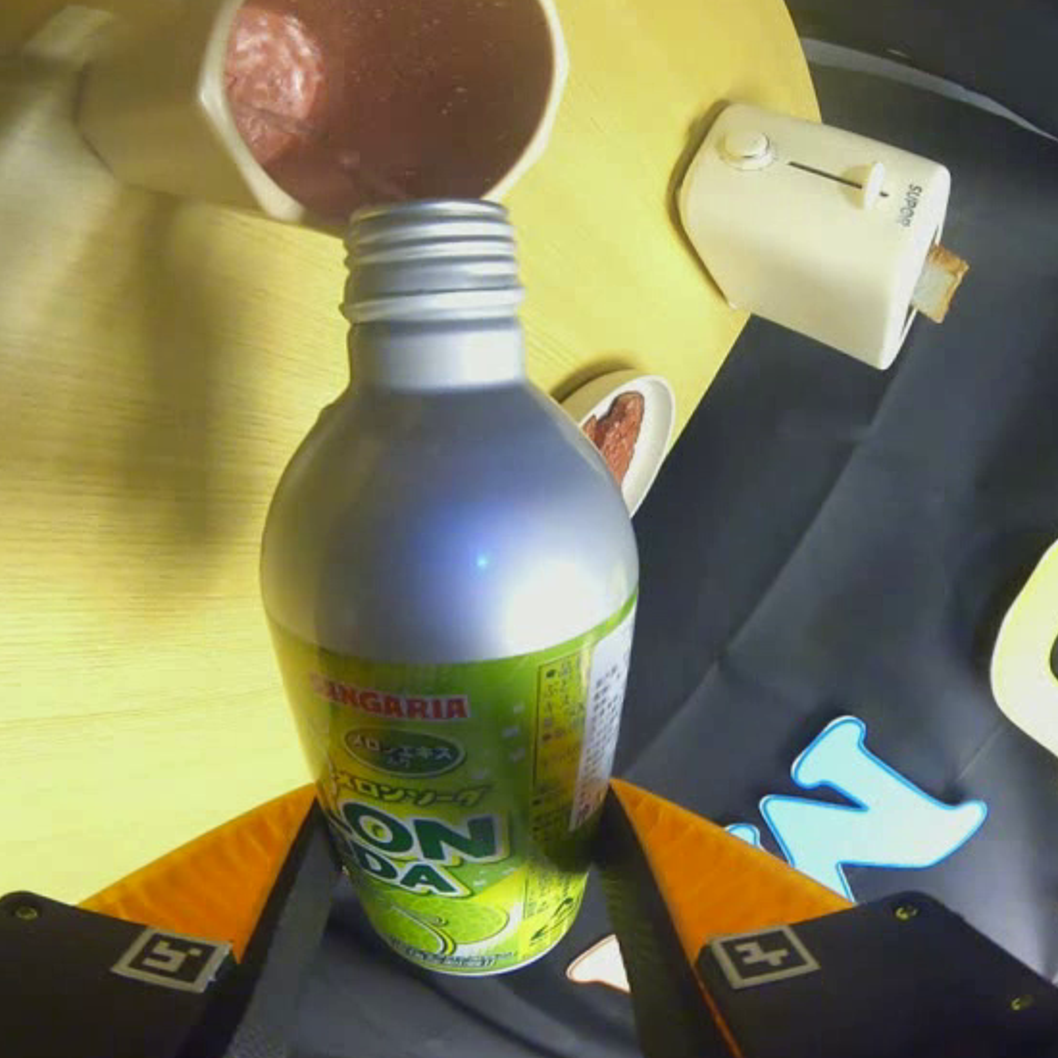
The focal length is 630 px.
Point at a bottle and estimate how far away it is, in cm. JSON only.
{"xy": [447, 524], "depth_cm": 8.1}
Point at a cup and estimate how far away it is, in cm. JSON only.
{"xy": [327, 81], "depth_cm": 16.2}
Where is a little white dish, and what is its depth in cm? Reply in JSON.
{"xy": [601, 389], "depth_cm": 41.0}
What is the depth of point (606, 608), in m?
0.091
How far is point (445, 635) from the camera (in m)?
0.082
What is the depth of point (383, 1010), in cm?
65.2
